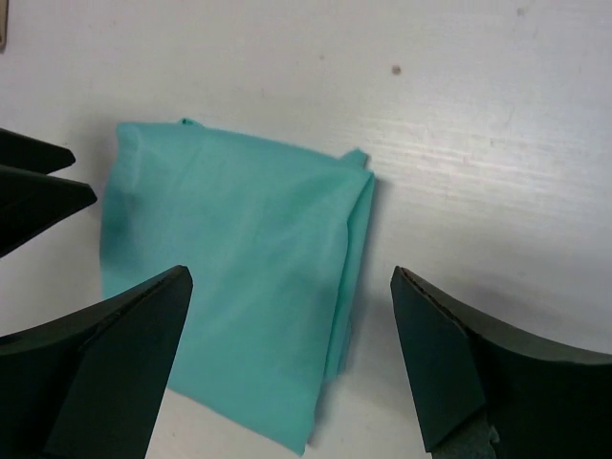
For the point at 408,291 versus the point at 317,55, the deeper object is the point at 317,55.
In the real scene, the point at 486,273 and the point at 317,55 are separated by nineteen centimetres, point to point.
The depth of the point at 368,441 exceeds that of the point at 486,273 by four centimetres.
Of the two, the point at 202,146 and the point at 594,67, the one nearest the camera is the point at 594,67.
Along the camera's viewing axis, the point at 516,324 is twenty-two centimetres out.
